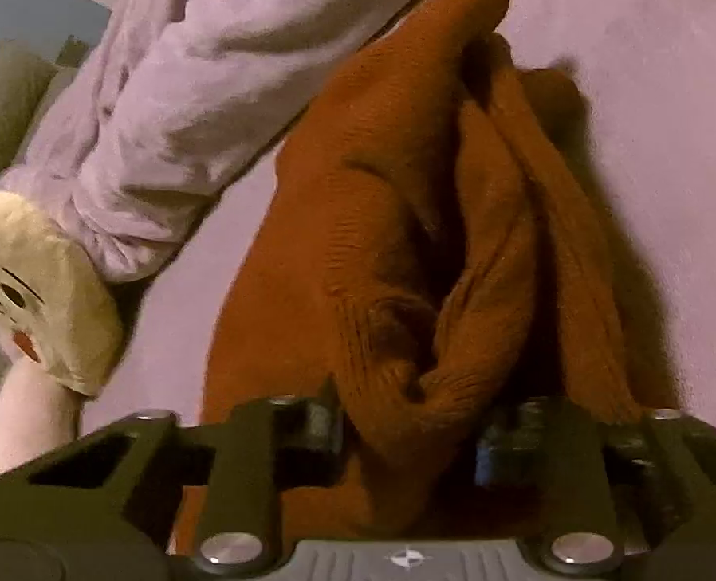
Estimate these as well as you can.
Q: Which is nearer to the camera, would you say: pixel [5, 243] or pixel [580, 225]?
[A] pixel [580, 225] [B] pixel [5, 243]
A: [A] pixel [580, 225]
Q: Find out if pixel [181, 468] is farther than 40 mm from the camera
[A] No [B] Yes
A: [B] Yes
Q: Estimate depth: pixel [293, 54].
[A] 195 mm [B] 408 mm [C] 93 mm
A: [B] 408 mm
